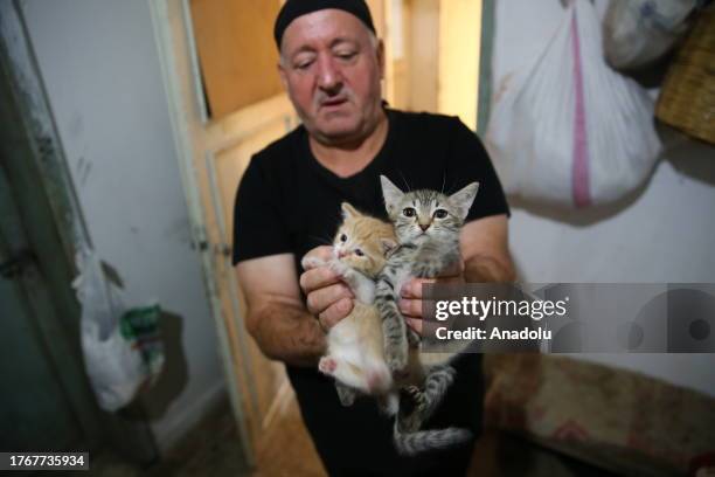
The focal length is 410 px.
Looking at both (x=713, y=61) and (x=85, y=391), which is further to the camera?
(x=85, y=391)

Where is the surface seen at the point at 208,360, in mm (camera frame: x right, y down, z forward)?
(-809, 663, 2205)

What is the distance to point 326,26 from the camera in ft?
1.88

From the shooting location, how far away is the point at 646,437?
1304 millimetres

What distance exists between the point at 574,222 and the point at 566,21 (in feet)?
1.49

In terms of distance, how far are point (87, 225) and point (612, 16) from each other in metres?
1.75

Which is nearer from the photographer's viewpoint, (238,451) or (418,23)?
(418,23)

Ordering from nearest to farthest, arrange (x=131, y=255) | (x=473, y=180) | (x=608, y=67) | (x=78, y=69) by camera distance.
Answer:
(x=473, y=180)
(x=608, y=67)
(x=78, y=69)
(x=131, y=255)

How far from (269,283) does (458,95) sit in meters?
0.53

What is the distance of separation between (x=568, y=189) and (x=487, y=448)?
1.18m

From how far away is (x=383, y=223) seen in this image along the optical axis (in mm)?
564

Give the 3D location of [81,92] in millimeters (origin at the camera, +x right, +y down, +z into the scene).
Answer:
(-875, -460, 1286)

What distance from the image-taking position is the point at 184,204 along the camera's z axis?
1.87 metres

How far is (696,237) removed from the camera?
77 centimetres

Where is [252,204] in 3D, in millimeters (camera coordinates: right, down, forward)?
(-223, -74, 868)

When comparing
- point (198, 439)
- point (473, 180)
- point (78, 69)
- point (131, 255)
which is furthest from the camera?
point (198, 439)

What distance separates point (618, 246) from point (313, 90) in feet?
2.45

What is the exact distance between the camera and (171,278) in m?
1.90

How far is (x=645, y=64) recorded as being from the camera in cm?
91

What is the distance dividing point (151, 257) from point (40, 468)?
95cm

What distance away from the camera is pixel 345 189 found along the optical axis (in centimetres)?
64

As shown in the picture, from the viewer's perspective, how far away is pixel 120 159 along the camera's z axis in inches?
61.6

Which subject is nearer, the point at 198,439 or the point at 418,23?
the point at 418,23
